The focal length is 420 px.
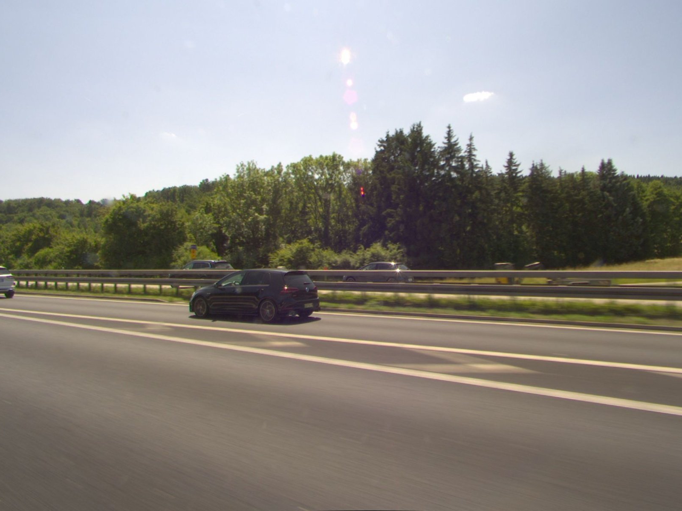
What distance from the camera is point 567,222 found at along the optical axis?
188ft

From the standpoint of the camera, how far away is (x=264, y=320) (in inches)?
474

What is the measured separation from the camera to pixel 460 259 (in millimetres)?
51541

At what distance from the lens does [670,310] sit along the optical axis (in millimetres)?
10543

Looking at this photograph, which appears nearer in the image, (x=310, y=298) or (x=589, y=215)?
(x=310, y=298)

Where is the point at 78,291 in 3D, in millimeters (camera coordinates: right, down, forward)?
(-15248, 1997, 25412)

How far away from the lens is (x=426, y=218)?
51694 mm

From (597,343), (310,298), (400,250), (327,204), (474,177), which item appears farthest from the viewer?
(327,204)

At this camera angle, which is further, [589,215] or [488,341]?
[589,215]

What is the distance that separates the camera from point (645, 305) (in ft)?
42.4

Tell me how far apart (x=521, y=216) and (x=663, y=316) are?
49862mm

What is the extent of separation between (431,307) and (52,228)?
262ft

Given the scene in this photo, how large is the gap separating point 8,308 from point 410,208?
1952 inches

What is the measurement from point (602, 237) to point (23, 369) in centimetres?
6958

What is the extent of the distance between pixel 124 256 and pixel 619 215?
70201mm

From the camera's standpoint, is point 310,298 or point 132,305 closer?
point 310,298

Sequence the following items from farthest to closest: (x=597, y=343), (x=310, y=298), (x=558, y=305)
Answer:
(x=558, y=305) > (x=310, y=298) > (x=597, y=343)

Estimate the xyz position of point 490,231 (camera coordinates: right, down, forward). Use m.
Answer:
(19.84, -3.11, 54.29)

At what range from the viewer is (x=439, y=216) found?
51621 mm

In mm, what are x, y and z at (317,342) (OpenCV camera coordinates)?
(-466, 1682, 8441)

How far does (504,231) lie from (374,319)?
161 ft

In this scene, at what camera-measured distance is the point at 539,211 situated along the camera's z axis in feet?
183

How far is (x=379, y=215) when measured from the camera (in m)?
61.6
